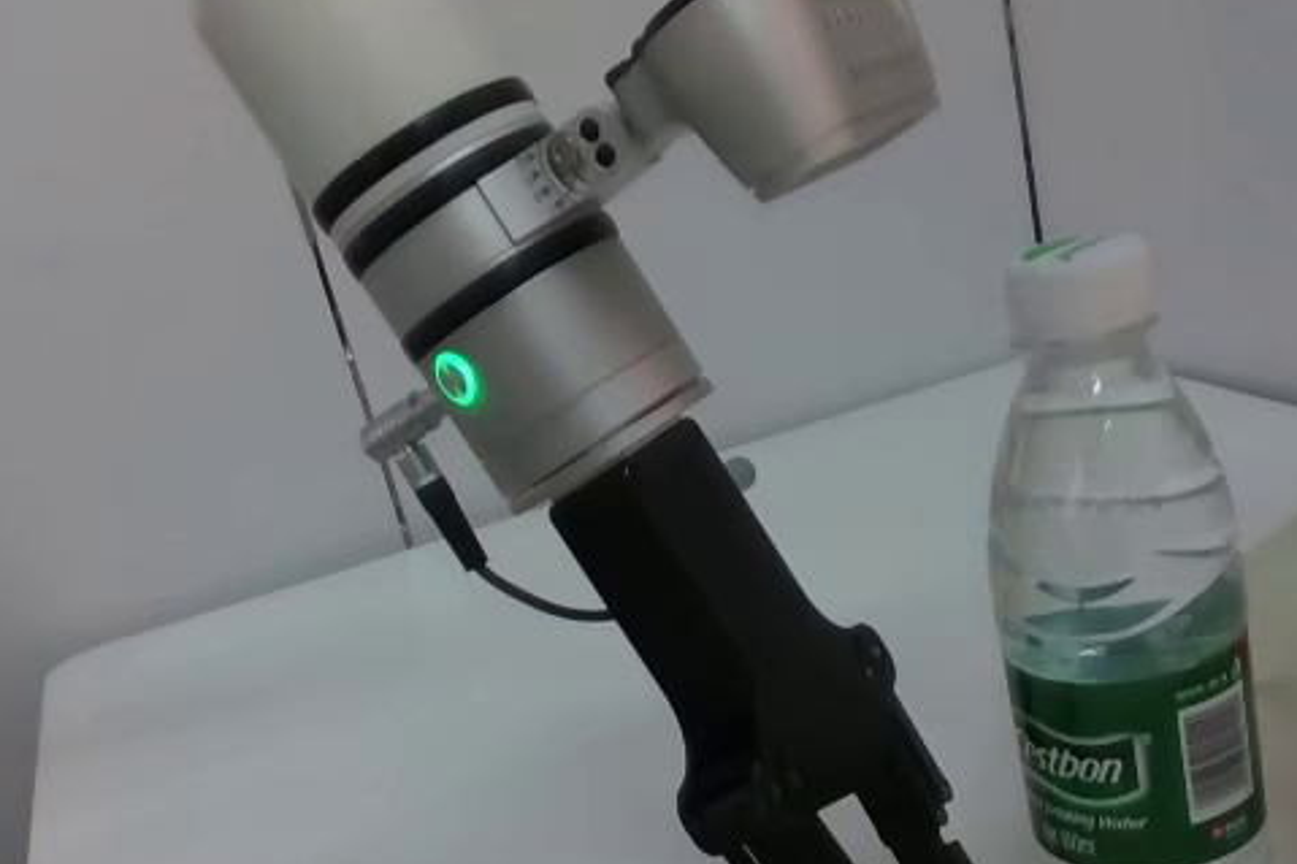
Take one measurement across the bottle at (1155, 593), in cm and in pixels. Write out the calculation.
Actual span ≈ 5.6 cm
Endpoints: (998, 613), (1243, 583)
Span in pixels = √((1243 − 998)² + (613 − 583)²) = 247 px
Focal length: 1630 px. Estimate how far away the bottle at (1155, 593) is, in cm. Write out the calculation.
Distance = focal length × actual span ÷ span in pixels = 1630 × 5.6 ÷ 247 = 37.0 cm
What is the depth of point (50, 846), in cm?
63.2
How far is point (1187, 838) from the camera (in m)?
0.39
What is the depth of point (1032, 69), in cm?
91.5
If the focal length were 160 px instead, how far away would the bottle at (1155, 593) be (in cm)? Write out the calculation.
Distance = focal length × actual span ÷ span in pixels = 160 × 5.6 ÷ 247 = 3.6 cm
